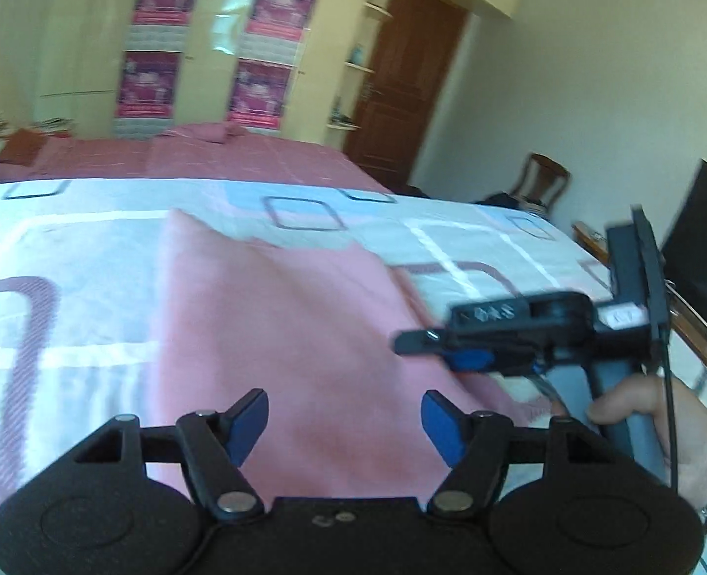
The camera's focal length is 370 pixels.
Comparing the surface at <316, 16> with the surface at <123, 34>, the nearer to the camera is the surface at <123, 34>.
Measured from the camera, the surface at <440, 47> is 277 centimeters away.
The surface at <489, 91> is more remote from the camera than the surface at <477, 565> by 264 centimeters.
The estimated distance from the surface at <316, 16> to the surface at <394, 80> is 112 centimeters.
